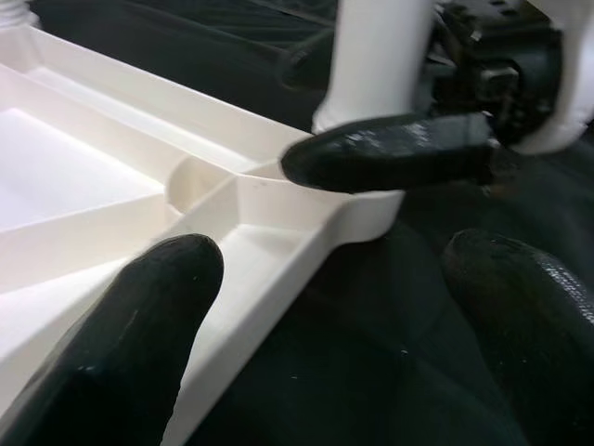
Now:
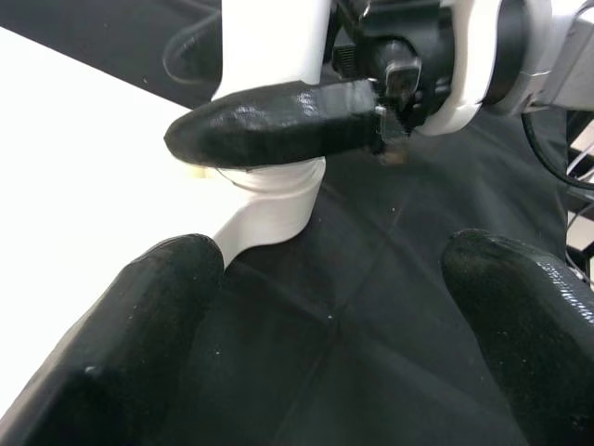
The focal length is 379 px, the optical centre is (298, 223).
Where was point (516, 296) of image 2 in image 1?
on the gripper
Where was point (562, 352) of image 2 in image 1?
on the gripper
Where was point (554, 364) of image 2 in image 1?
on the gripper
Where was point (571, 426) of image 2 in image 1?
on the gripper
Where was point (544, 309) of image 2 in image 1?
on the gripper
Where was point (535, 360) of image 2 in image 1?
on the gripper
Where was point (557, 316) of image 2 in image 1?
on the gripper
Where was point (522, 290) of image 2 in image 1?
on the gripper
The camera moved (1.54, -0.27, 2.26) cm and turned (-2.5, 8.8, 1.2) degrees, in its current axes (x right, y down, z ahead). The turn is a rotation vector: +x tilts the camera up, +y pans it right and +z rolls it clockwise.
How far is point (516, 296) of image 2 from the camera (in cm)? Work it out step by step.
Match in image 1: it moves with the camera, so can't triangulate
Depth by eye ~ 7.0 cm
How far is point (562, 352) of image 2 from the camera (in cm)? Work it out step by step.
Match in image 1: it moves with the camera, so can't triangulate
Depth by eye ~ 5.9 cm
